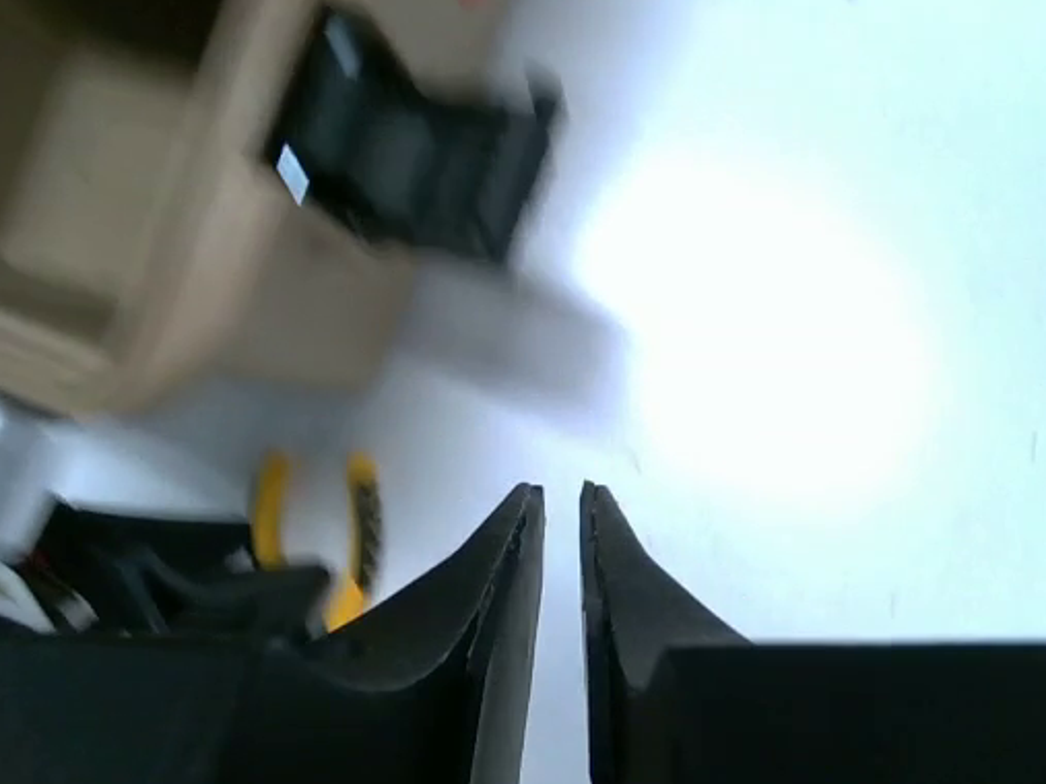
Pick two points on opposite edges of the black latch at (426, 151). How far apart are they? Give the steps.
Real size ~ 6.7 cm
Edges: (286, 101), (533, 190)
Size in pixels = sqrt((533 - 286)**2 + (190 - 101)**2) = 263 px
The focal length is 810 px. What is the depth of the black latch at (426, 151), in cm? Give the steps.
Distance = focal length * real size / size in pixels = 810 * 6.7 / 263 = 20.6 cm
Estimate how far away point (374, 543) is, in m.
0.363
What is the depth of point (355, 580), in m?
0.363
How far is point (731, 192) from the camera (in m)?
0.361
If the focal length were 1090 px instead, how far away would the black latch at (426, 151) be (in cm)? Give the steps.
Distance = focal length * real size / size in pixels = 1090 * 6.7 / 263 = 27.8 cm
